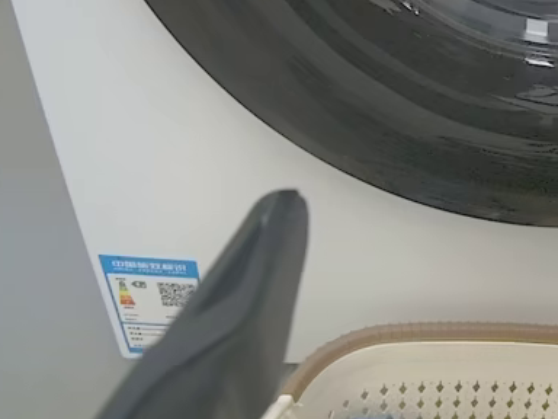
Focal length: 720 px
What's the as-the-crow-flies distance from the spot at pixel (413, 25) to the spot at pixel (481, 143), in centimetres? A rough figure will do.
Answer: 7
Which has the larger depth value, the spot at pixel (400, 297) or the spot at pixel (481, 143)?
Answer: spot at pixel (400, 297)
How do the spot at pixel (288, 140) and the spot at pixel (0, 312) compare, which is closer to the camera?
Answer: spot at pixel (288, 140)
